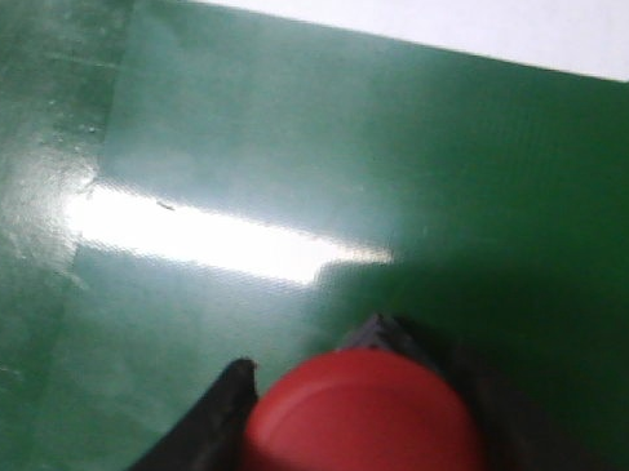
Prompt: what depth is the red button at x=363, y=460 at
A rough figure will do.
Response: Approx. 8 centimetres.

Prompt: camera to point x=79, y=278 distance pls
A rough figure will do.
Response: Approx. 18 centimetres.

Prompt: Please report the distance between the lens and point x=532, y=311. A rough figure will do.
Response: Approx. 16 centimetres.

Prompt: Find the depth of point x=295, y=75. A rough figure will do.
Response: Approx. 17 centimetres.

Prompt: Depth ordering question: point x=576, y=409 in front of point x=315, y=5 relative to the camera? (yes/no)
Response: Yes.

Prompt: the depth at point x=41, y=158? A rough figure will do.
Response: Approx. 18 centimetres.

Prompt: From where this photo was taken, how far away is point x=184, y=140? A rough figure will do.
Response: Approx. 18 centimetres.

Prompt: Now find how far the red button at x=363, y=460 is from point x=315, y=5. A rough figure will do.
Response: Approx. 20 centimetres.

